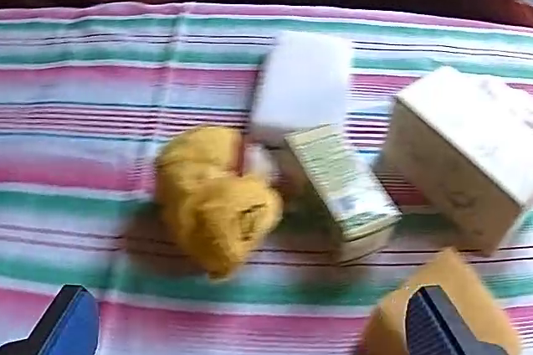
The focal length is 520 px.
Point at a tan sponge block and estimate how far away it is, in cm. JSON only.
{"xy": [385, 350], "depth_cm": 21.6}
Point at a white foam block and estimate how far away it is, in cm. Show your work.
Pixel: (305, 70)
Edge pixels: (258, 83), (348, 97)
Span in the image = sqrt((348 - 258)**2 + (97 - 83)**2) = 91 px
Actual span ~ 5.9 cm
Depth = focal length * actual span / span in the image = 520 * 5.9 / 91 = 33.7 cm
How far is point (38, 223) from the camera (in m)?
0.278
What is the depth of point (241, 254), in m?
0.237
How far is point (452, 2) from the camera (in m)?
0.437
